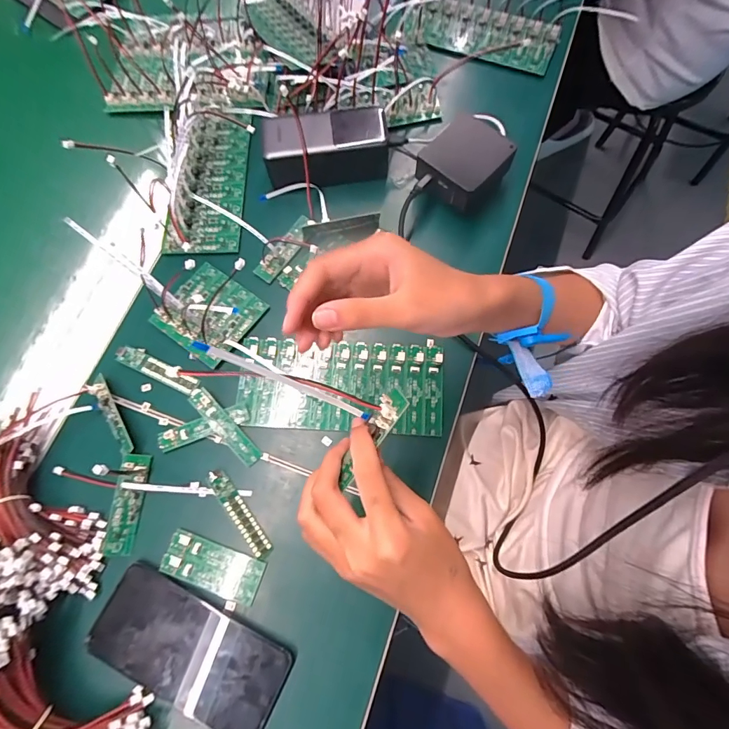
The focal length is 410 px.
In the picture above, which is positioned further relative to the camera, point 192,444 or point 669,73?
point 669,73

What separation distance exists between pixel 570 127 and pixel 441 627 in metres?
1.182

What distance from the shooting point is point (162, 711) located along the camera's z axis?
1.042 ft

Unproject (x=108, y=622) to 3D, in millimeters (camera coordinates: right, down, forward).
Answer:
(-205, 206, 328)

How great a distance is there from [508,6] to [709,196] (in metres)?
1.120

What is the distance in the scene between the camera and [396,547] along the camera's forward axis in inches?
8.76

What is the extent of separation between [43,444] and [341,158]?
1.315 ft

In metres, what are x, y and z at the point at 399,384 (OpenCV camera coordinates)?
(0.033, 0.019, 0.385)

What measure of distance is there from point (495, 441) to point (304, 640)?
0.923 feet

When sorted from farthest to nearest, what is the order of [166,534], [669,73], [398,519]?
1. [669,73]
2. [166,534]
3. [398,519]

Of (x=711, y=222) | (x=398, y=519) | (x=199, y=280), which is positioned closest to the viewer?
(x=398, y=519)

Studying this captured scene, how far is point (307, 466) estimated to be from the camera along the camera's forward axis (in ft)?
1.211

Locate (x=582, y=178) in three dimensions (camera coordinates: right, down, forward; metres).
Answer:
(0.704, -0.602, 1.322)

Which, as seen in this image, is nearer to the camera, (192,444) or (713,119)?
(192,444)

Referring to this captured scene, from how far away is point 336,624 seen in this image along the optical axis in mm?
334

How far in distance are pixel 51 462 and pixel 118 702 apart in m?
0.202

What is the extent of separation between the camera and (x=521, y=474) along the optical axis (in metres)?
0.459

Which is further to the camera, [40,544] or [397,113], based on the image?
[397,113]

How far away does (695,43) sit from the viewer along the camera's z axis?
669 mm

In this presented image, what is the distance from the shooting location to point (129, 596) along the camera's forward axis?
0.333 meters

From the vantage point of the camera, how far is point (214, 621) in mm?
328

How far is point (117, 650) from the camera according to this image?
0.322 meters

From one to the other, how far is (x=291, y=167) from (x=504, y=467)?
0.399 metres
